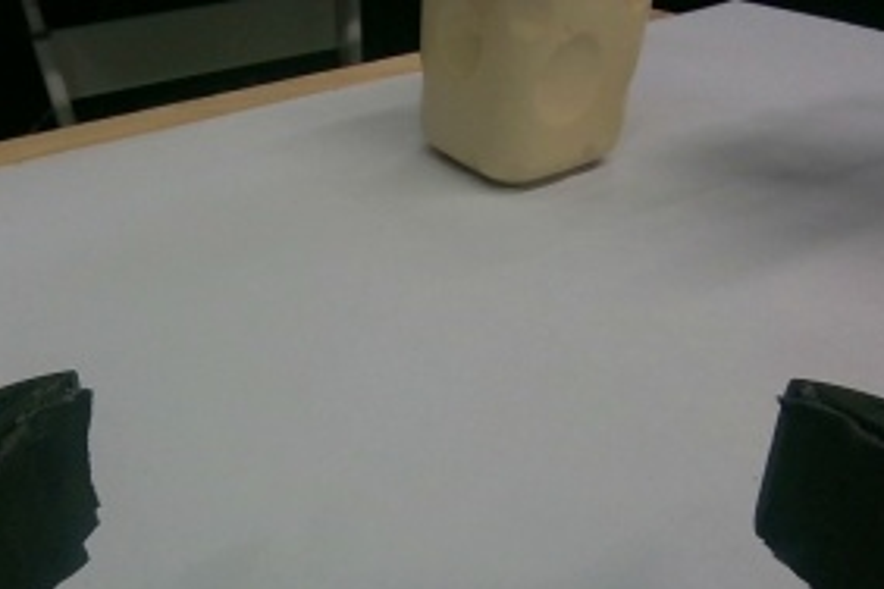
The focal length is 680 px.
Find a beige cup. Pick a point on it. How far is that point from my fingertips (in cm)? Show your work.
Where the fingertips would meet: pixel (418, 422), depth ≈ 11.4 cm
Beige cup: pixel (528, 57), depth ≈ 28.5 cm
Ahead = object depth − fingertip depth = 28.5 − 11.4 = 17.1 cm
Right of the fingertips ≈ 6.1 cm
Down from the fingertips ≈ -14.2 cm
Total distance = √(ahead² + right² + down²) = √(17.1² + 6.1² + (-14.2)²) = 23.0 cm
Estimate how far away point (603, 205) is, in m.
0.316
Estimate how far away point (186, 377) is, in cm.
23.1
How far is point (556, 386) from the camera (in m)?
0.222
